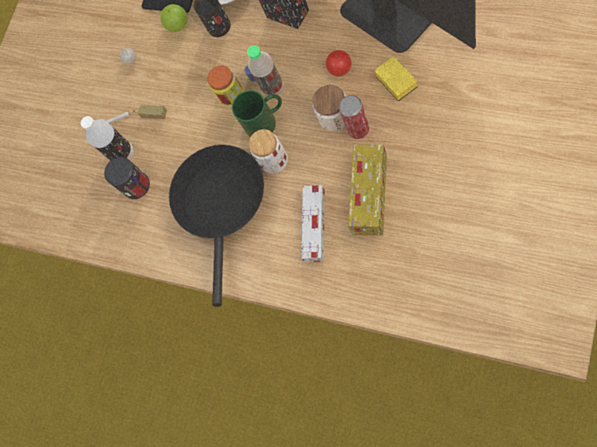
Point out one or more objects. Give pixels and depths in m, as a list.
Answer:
- sponge [395, 78]: 1.796 m
- can [354, 117]: 1.692 m

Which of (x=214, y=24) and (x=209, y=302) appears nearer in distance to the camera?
(x=214, y=24)

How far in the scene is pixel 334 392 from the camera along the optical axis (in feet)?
7.920

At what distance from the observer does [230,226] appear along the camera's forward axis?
1.806 m

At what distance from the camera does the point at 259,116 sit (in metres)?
1.768

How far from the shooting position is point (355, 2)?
191.4cm

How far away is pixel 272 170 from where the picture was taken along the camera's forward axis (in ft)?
5.930

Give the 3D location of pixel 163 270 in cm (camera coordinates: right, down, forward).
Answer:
(-32.7, 11.3, 181.6)

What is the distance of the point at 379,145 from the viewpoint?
1.714 m

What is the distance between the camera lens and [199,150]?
1.842m

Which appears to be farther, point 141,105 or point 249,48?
point 141,105

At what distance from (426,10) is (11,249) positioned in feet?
6.128

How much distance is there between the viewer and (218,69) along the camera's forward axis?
6.044 feet

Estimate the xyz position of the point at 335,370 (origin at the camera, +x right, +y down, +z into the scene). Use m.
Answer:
(0.120, 0.478, 2.435)

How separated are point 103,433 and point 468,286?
4.877 feet

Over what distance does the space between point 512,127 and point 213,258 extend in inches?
29.62

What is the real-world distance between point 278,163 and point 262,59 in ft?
0.810
